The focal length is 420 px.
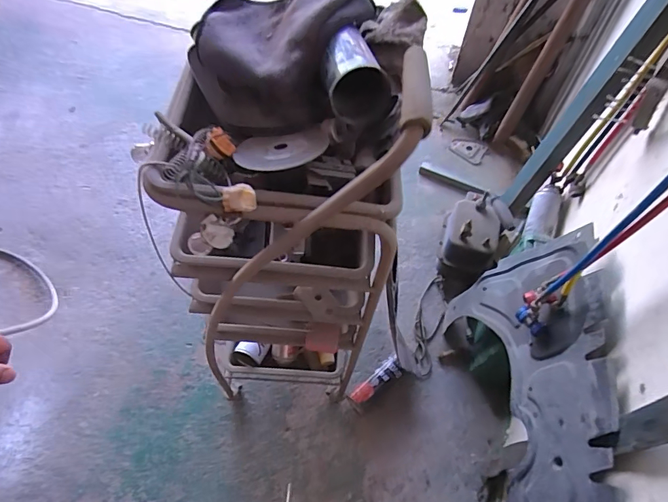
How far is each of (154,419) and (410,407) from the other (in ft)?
2.093

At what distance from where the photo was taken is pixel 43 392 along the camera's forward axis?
3.438 ft

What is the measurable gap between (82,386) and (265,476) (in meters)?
0.522

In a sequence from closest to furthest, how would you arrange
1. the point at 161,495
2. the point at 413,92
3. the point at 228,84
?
the point at 413,92
the point at 228,84
the point at 161,495

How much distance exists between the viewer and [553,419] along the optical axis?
688 mm

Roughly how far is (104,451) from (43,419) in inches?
7.14

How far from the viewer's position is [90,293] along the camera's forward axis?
3.968 ft

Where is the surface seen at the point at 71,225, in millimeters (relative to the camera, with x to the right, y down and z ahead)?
(-841, -82, 1342)

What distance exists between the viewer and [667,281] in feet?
1.984

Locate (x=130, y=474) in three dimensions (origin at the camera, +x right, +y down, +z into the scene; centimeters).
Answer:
(-47.1, 51.7, 95.3)

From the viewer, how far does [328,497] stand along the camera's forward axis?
3.092 feet

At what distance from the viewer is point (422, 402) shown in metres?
1.072

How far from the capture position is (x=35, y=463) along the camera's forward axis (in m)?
0.959

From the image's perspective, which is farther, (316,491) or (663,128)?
(316,491)

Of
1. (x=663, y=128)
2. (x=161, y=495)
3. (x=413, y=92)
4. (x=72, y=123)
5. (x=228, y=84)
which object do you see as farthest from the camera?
(x=72, y=123)

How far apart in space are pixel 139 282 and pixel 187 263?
0.807 metres

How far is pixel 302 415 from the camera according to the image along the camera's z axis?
1042 millimetres

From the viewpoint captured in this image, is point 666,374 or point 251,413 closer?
point 666,374

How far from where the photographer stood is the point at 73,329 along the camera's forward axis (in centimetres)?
115.0

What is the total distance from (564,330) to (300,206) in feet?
1.877

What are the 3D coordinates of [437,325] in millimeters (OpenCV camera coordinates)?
(285, 207, 1174)

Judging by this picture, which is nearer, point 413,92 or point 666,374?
point 413,92

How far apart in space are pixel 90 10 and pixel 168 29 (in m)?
0.451
